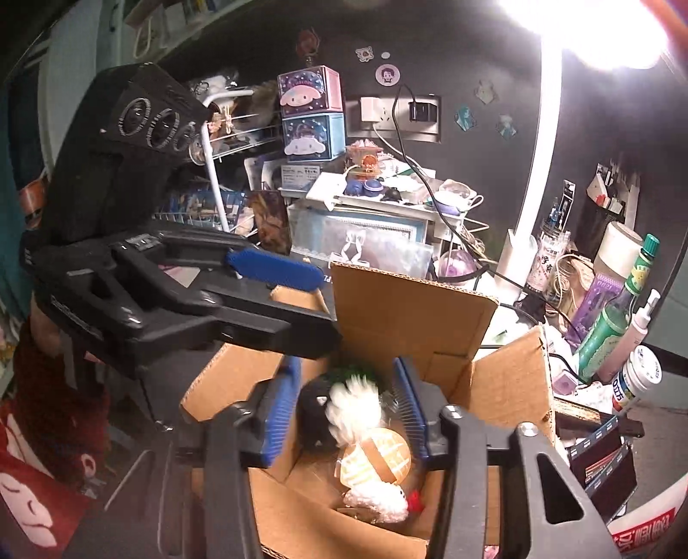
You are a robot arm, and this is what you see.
(1) What is the distance between the camera and point x=462, y=216? (Unit: millimetres)
Solution: 339 mm, roughly.
(2) Estimate how far from the lens point x=276, y=101 is. (Unit: millimetres)
Solution: It's 471 mm away.
(3) Point x=418, y=101 is further than point x=540, y=176 by how much? (Unit: millimetres)
Solution: 135 mm more distance.
(4) Please give distance of point x=418, y=101 from point x=355, y=329. (Unit: millimetres)
Solution: Just about 453 mm.
(5) Point x=355, y=329 or point x=266, y=392: which one is farther away from the camera?
Solution: My answer is point x=355, y=329.
(6) Need depth of point x=396, y=121 from the camera. (Unit: millimetres)
Solution: 446 mm, roughly.
